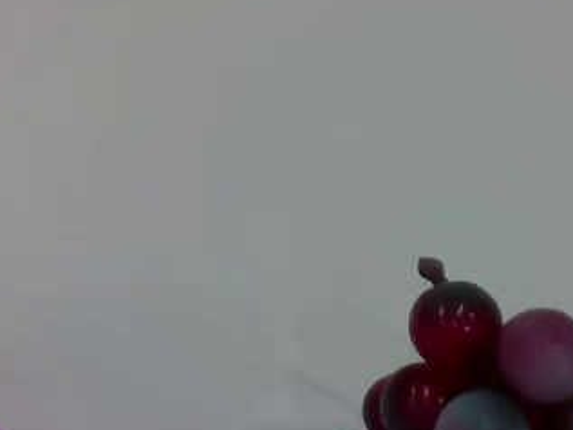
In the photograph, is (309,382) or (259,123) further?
(259,123)

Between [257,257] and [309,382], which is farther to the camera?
[257,257]

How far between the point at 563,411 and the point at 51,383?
0.468ft

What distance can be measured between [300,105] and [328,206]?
5.2cm

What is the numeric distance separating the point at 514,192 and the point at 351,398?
10.2cm

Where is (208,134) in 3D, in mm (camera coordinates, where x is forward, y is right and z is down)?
(373, -26, -27)

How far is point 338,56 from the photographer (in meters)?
0.408

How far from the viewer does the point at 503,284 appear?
1.069 ft

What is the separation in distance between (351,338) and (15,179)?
12.3 centimetres

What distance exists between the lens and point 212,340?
0.305 metres

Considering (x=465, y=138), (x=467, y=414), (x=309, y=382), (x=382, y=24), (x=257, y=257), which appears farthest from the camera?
(x=382, y=24)

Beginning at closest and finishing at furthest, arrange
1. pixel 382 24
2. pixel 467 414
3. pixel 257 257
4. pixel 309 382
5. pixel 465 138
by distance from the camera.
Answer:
1. pixel 467 414
2. pixel 309 382
3. pixel 257 257
4. pixel 465 138
5. pixel 382 24

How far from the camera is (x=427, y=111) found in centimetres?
38.6

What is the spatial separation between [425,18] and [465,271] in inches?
5.32

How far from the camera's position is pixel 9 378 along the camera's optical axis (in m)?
0.291

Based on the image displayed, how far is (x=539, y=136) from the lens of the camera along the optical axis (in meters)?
0.377

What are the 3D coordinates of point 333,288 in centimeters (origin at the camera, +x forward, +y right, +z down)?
(32.3, 1.4, 2.2)

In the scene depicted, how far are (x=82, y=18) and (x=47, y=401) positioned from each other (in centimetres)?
18.4

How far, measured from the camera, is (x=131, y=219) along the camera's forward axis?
0.340 m

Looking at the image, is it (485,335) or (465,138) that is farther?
(465,138)

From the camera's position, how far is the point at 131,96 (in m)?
0.387

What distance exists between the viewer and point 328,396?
0.960 ft

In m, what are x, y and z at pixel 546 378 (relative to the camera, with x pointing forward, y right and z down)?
(0.204, 0.048, 0.030)
